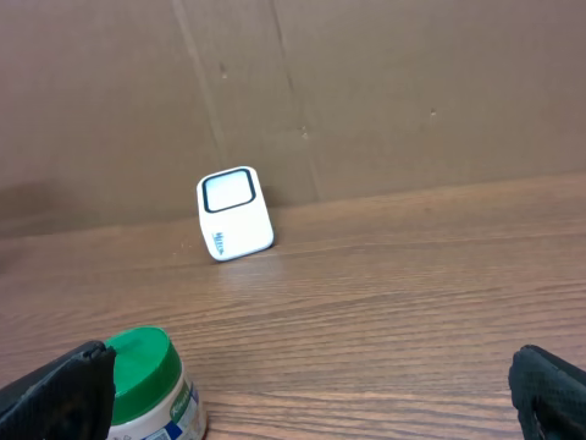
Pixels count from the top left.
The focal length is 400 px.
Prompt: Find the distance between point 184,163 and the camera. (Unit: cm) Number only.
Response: 69.3

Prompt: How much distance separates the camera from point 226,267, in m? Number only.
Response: 0.531

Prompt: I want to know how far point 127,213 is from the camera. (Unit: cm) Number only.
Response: 78.1

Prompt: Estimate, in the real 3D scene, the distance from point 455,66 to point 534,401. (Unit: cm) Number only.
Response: 51.8

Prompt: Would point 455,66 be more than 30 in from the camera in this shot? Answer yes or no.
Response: No

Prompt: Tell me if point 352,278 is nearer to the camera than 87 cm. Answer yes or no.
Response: Yes

